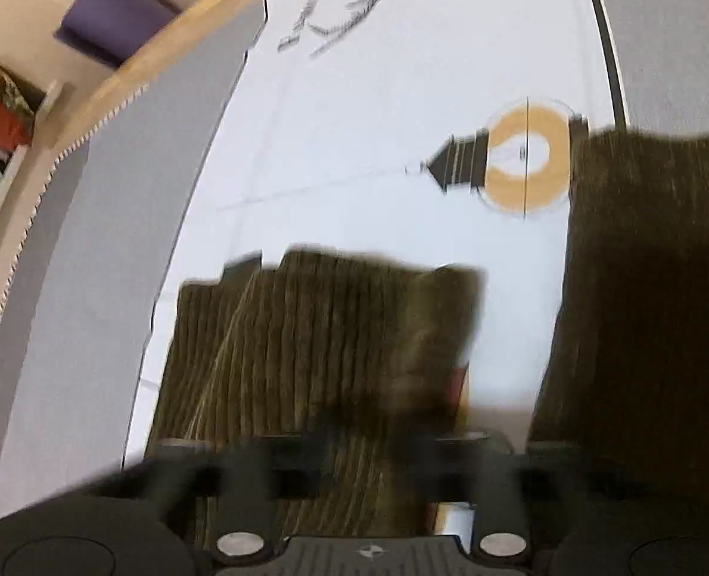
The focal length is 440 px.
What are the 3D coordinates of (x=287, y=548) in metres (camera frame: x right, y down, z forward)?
(-0.010, 0.037, 0.056)

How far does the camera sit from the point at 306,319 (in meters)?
0.174

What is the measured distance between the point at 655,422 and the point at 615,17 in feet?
0.686

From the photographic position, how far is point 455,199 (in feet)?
0.673

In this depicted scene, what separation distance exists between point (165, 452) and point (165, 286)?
28.7 cm

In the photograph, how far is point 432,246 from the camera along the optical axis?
0.203 metres

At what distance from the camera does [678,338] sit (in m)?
0.108

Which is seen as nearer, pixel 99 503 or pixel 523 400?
pixel 99 503

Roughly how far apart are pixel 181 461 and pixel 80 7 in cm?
119.7

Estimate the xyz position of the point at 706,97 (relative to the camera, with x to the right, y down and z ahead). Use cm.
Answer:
(15.5, -8.9, 13.9)

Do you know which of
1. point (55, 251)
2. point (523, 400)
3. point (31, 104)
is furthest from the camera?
point (31, 104)

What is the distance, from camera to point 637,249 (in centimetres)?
12.2

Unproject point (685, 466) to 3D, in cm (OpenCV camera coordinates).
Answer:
(9.6, 5.1, 9.6)

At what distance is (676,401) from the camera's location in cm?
10.4

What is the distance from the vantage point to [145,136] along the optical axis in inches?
21.10

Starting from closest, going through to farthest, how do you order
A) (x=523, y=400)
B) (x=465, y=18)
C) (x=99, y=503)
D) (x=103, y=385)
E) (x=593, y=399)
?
(x=99, y=503) → (x=593, y=399) → (x=523, y=400) → (x=465, y=18) → (x=103, y=385)

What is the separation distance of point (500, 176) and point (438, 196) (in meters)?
0.033

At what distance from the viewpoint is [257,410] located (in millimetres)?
170

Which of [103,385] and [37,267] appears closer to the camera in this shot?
[103,385]

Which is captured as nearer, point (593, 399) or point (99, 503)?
point (99, 503)

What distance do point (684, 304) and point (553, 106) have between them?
0.398 feet

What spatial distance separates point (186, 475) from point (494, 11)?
0.958 feet

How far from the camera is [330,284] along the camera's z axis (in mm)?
177
